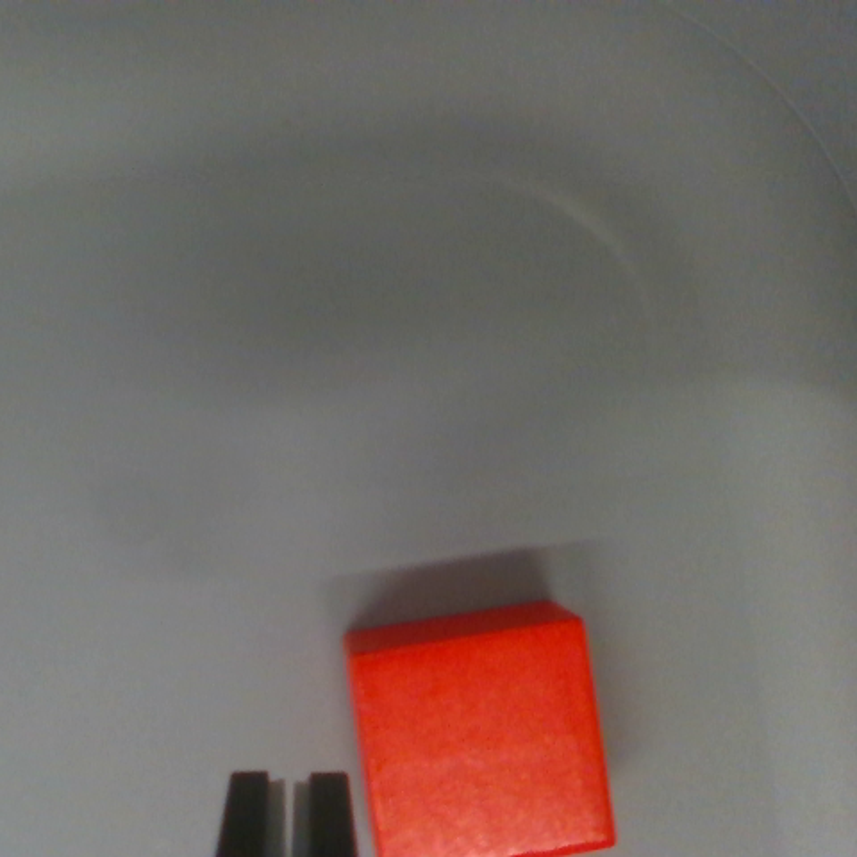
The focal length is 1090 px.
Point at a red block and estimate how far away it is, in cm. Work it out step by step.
Location: (477, 732)
Endpoints: (362, 755), (598, 721)
Size in the image = √((598 - 362)² + (755 - 721)²) = 238 px
Physical size ≈ 4.4 cm
Depth = focal length · physical size / size in the image = 1090 · 4.4 / 238 = 20.2 cm
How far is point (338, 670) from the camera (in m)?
0.220
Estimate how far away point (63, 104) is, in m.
0.216
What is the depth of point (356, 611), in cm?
22.0
